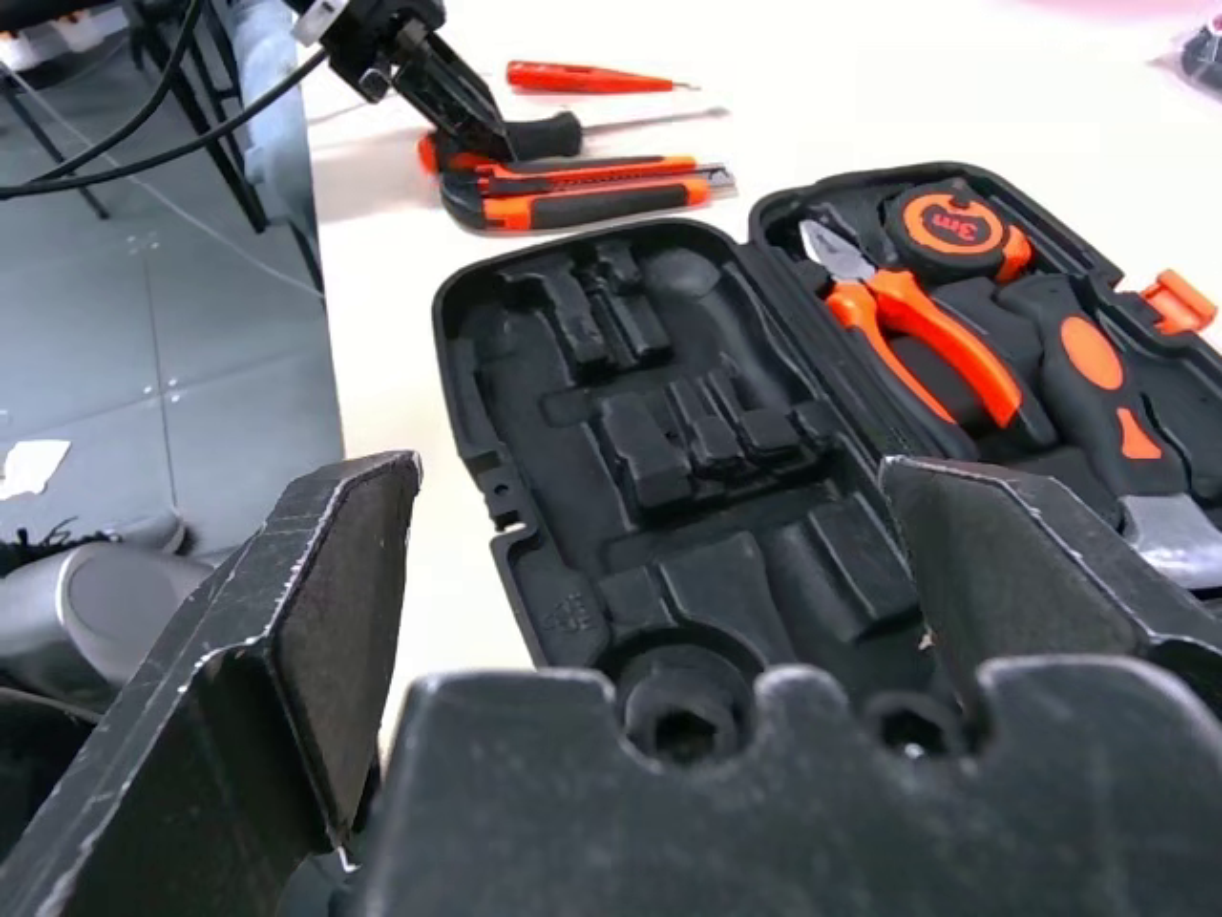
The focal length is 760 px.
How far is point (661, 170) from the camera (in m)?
0.393
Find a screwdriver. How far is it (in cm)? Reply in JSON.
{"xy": [527, 75], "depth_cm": 45.2}
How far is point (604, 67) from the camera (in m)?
0.484
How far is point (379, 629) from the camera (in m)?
0.081
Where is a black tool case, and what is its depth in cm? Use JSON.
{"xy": [676, 430], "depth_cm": 28.4}
